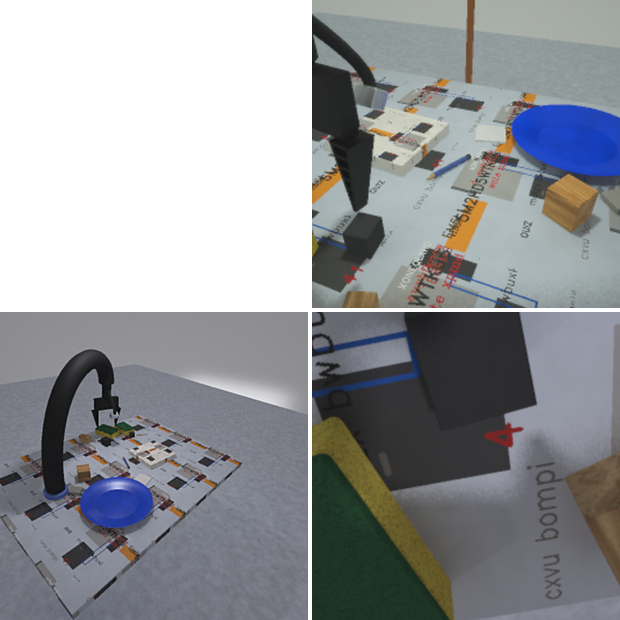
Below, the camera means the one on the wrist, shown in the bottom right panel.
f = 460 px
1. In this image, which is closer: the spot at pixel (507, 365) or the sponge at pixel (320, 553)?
The spot at pixel (507, 365).
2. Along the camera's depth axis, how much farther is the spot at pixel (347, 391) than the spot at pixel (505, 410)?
About 1.2 inches.
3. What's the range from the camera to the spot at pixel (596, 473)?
About 8.2 inches.
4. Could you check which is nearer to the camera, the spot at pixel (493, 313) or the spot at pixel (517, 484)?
The spot at pixel (493, 313).
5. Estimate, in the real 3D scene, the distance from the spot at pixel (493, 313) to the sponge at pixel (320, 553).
About 4.5 inches.
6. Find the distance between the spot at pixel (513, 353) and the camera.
About 5.5 inches.
